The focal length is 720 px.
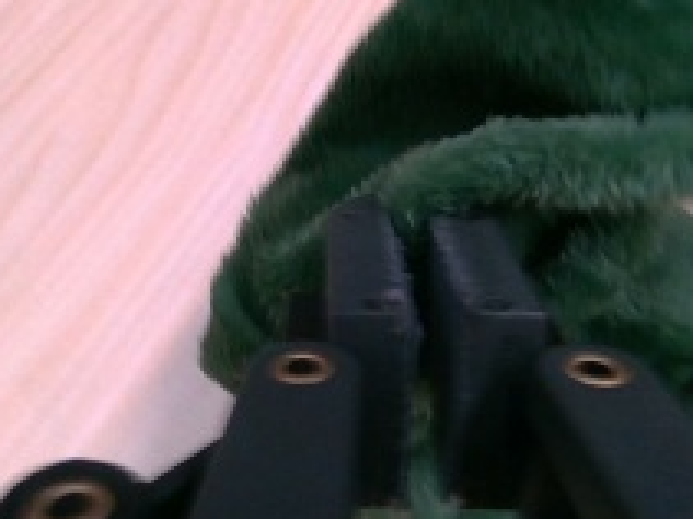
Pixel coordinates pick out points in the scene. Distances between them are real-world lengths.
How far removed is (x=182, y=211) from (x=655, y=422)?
0.20 metres

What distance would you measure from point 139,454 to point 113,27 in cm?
18.2

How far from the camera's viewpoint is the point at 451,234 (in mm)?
86

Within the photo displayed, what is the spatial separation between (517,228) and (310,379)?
1.48 inches

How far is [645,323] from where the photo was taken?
0.302 ft

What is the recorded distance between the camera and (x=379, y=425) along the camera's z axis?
7.7cm

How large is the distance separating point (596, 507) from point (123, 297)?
19.9 centimetres

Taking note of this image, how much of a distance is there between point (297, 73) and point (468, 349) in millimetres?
222

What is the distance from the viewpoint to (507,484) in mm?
77

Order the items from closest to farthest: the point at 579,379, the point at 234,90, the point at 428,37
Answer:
the point at 579,379 < the point at 428,37 < the point at 234,90

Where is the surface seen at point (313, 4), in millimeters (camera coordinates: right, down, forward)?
(-14, -108, 296)

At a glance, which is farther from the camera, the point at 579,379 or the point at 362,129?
the point at 362,129

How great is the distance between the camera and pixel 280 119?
0.27 m

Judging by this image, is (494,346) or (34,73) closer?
(494,346)

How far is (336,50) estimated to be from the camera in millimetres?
281

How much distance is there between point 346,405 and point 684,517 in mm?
28

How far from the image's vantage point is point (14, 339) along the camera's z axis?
0.23 m

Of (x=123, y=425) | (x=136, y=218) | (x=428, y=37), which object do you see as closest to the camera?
(x=428, y=37)

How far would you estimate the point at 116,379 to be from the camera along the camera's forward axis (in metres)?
0.22

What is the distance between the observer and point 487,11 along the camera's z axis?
89 millimetres

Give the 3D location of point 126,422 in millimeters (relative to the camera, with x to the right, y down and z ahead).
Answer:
(-65, 47, 212)

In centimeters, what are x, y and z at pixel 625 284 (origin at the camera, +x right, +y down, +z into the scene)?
(3.5, 0.3, 9.1)

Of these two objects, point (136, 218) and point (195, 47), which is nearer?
point (136, 218)
